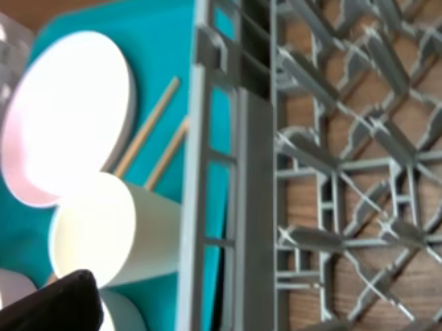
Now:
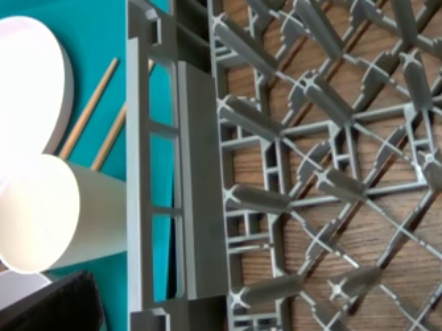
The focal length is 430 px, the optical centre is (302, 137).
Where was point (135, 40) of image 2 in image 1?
[200, 68]
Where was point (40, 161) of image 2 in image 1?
[99, 179]
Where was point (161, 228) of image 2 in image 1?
[211, 259]
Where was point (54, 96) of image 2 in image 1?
[116, 111]
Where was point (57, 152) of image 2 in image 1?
[115, 166]
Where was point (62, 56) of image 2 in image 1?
[127, 71]
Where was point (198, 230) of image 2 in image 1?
[248, 263]
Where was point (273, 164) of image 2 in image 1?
[328, 199]
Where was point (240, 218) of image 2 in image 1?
[291, 252]
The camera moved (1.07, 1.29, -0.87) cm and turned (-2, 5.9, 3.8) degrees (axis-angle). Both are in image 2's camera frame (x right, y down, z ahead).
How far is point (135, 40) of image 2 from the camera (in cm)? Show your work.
Same point in image 1: (200, 68)
Lens distortion: small
Without the rotation = (200, 68) rotated by (2, -5.9, -3.8) degrees = (146, 59)
Disparity in y = 59 − 40 = 19 px
Pixels from centre = 59 − 137 = -78 px
Depth = (focal length × move down − pixels from centre × move ahead) / disparity = (430 × 1.29 − (-78) × (-0.87)) / 19 = (554.7 − 67.86) / 19 = 486.84 / 19 = 25.6 cm
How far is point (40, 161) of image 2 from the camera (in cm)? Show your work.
Same point in image 1: (99, 179)
Lens distortion: small
Without the rotation = (99, 179) rotated by (2, -5.9, -3.8) degrees = (46, 181)
Disparity in y = 181 − 161 = 20 px
Pixels from centre = 181 − 137 = 44 px
Depth = (focal length × move down − pixels from centre × move ahead) / disparity = (430 × 1.29 − 44 × (-0.87)) / 20 = (554.7 − (-38.28)) / 20 = 592.98 / 20 = 29.6 cm
